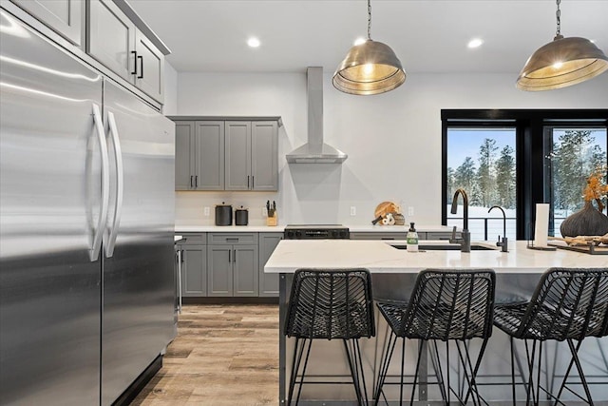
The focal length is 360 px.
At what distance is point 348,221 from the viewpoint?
4828mm

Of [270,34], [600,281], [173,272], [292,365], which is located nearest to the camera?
[600,281]

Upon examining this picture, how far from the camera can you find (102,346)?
1743 millimetres

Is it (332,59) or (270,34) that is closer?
(270,34)

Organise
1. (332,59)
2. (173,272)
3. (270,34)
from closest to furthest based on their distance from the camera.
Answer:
(173,272)
(270,34)
(332,59)

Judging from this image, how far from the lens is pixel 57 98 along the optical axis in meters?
1.39

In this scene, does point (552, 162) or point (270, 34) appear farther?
point (552, 162)

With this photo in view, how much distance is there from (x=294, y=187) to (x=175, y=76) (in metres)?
2.17

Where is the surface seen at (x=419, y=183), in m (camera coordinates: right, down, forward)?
(1.56, -0.26, 4.83)

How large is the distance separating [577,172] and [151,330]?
17.8 feet

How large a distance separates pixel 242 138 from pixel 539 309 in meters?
3.62

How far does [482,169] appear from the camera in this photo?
497 cm

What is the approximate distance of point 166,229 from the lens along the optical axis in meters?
2.49

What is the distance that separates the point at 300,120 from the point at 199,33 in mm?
1673

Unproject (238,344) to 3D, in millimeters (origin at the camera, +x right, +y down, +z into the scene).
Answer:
(-562, 1223, 3086)

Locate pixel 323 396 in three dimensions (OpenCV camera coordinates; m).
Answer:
(0.11, 1.10, 2.04)

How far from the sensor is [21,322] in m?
1.24

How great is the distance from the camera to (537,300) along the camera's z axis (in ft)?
5.28

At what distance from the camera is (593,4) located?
10.3ft

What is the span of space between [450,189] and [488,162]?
26.0 inches

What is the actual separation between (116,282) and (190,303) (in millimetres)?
2625

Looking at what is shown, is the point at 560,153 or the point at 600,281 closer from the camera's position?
the point at 600,281

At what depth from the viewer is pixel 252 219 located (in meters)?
4.77
